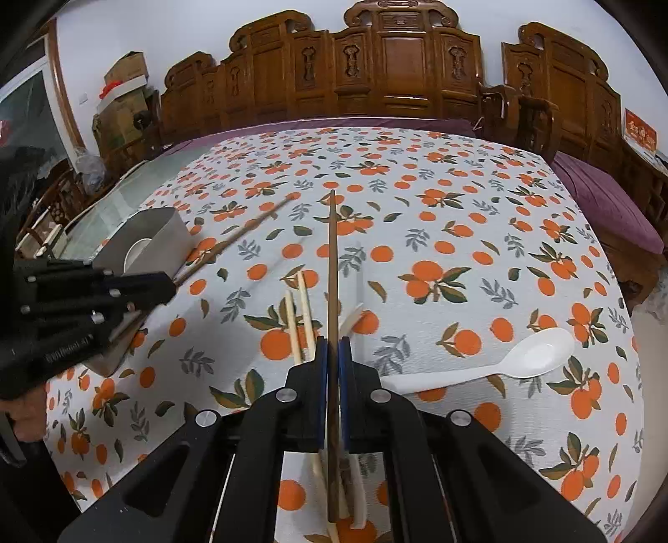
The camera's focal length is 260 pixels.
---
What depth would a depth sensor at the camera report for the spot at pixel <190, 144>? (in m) 1.299 metres
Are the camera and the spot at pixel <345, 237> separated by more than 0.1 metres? yes
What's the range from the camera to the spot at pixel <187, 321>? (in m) 0.212 metres
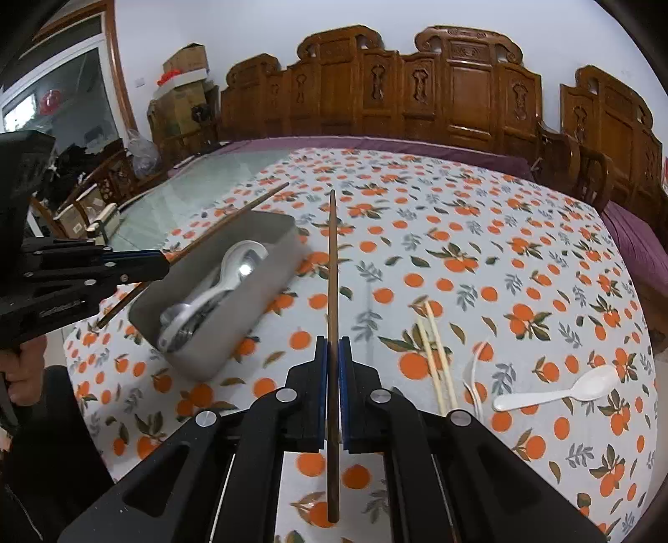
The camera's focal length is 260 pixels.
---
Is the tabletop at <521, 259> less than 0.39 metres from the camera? yes
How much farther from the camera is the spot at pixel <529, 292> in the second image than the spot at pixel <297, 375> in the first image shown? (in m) 0.141 metres
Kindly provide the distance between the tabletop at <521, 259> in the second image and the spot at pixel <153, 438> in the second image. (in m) 0.469 metres
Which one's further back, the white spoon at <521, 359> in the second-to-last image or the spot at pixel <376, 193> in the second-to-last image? the spot at pixel <376, 193> in the second-to-last image
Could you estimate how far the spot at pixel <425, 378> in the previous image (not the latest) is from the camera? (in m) 0.150 metres
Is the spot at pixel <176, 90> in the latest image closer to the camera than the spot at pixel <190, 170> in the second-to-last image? no
